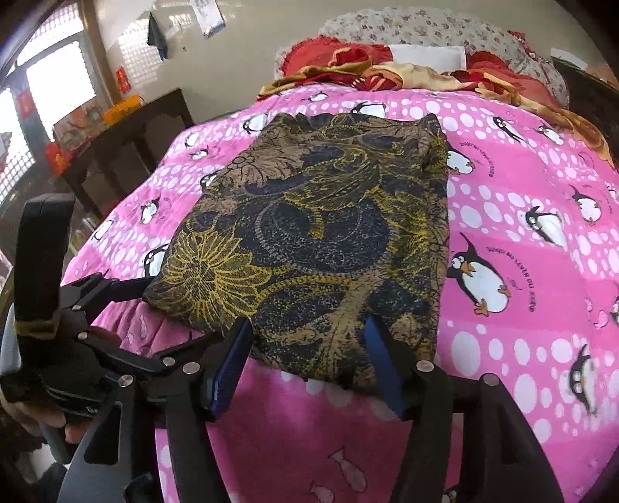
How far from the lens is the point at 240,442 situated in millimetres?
94

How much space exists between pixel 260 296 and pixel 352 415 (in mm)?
82

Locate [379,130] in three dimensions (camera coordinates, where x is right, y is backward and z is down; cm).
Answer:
(7.2, -21.3, -13.3)

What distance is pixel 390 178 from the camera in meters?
0.14

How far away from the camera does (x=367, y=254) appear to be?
123 mm

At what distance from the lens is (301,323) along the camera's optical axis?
119 mm

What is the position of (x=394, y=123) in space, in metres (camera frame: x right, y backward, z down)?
(0.094, -0.222, -0.151)

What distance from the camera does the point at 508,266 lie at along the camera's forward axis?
0.12 m

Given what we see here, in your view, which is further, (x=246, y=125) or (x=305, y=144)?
(x=246, y=125)

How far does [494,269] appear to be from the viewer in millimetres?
122

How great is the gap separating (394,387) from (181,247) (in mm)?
184

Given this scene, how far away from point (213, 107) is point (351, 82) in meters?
1.48

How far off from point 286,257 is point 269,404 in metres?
0.08

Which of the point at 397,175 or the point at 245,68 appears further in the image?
the point at 245,68

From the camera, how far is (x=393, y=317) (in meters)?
0.10

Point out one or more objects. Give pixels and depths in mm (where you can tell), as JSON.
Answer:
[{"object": "dark wooden cabinet", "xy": [128, 147]}, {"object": "cloth", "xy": [309, 240], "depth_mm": 137}, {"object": "floral pillow", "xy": [425, 27]}]

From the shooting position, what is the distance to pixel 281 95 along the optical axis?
38.8 cm

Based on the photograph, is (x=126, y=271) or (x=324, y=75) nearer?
(x=126, y=271)
